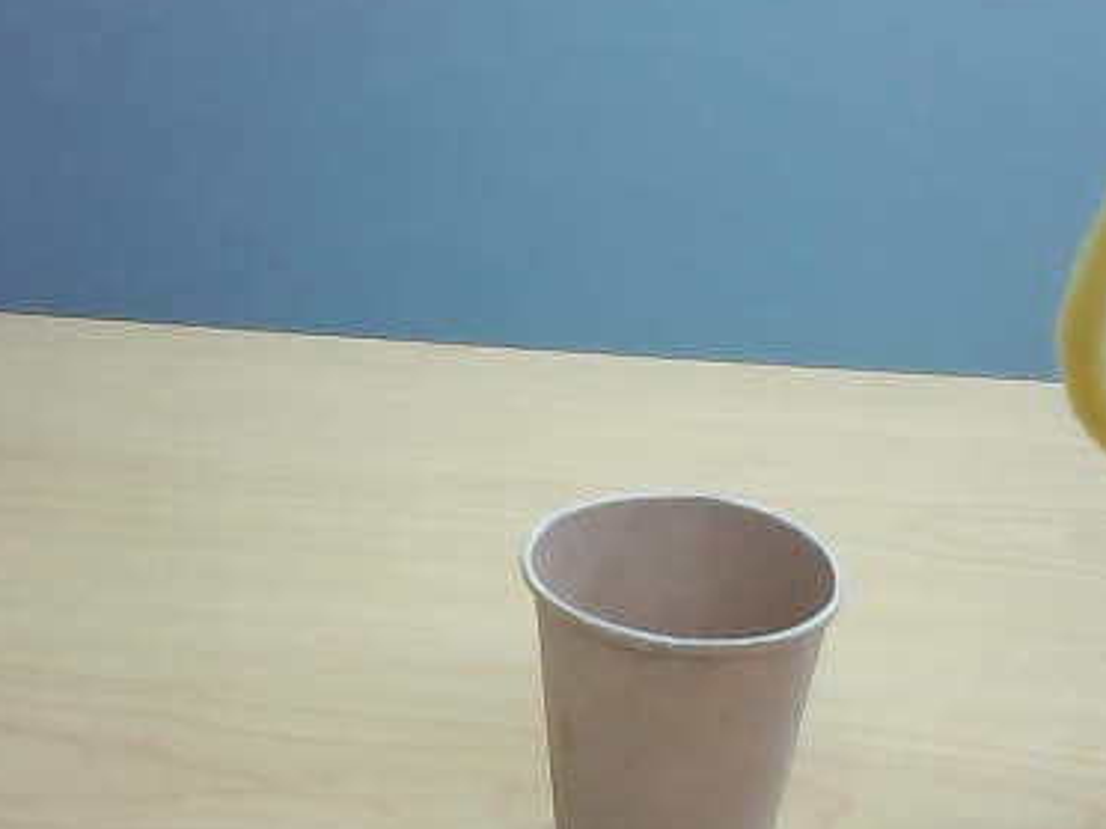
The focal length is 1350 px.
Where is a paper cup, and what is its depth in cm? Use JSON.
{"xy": [682, 604], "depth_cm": 34.9}
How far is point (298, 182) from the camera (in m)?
0.69
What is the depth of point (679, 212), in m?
0.69
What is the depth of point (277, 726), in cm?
40.6
